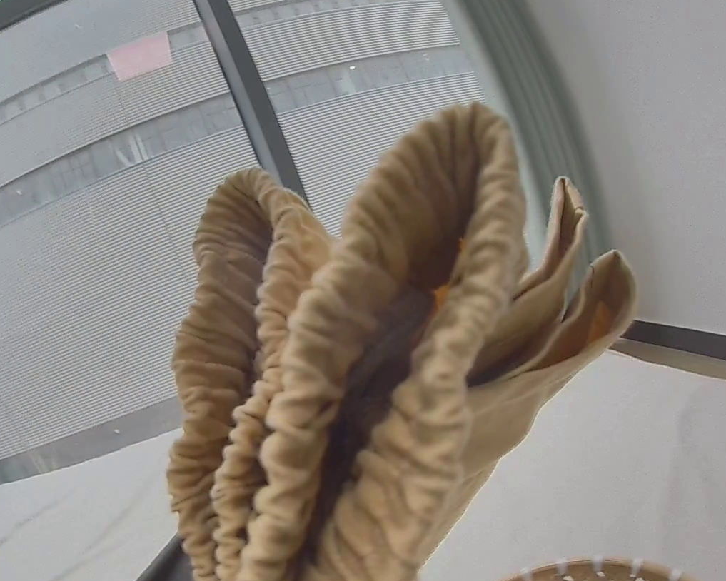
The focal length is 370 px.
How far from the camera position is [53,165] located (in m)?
0.871

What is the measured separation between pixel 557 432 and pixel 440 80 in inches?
48.87

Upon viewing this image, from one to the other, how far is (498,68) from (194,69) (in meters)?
0.998

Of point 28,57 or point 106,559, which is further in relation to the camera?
point 28,57

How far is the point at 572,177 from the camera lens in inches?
50.54

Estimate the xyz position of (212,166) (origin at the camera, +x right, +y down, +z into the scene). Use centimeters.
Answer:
(-45.9, -40.3, 107.7)

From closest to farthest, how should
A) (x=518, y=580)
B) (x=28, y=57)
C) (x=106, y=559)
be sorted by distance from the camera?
(x=518, y=580) < (x=106, y=559) < (x=28, y=57)

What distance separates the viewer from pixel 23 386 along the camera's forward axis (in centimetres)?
82.4

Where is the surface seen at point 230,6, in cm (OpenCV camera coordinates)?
(-35.1, -89.6, 94.3)

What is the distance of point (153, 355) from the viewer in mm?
1013

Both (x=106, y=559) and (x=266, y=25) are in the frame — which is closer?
(x=106, y=559)

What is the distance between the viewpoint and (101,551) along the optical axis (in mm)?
436

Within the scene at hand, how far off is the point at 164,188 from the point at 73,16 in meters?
0.738

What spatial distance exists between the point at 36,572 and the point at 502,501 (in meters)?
0.781

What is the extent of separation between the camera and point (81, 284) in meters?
0.916

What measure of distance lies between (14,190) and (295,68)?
1.015 m

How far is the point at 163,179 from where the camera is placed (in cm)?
102.2

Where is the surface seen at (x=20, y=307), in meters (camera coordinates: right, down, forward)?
(-1.055, 0.035, 0.826)

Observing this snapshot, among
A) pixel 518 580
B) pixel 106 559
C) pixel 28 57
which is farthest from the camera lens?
pixel 28 57

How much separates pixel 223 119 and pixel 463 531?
122.7cm

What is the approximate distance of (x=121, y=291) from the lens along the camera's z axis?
0.971 metres

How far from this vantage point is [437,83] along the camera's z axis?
1314mm

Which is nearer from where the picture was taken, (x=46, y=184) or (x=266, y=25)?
(x=46, y=184)
